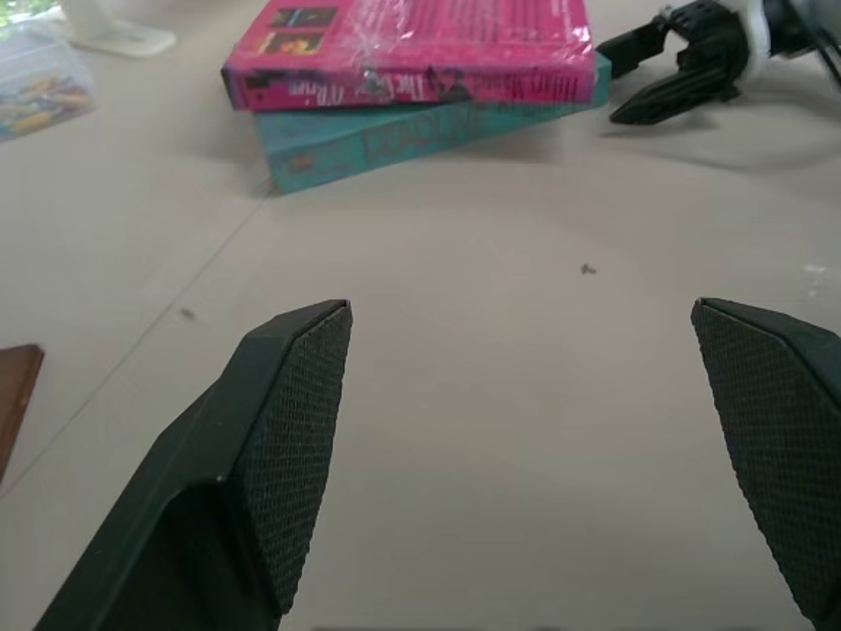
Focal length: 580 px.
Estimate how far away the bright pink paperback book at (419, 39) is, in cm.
36.9
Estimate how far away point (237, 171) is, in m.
0.377
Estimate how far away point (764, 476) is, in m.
0.079
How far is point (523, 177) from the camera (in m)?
0.361
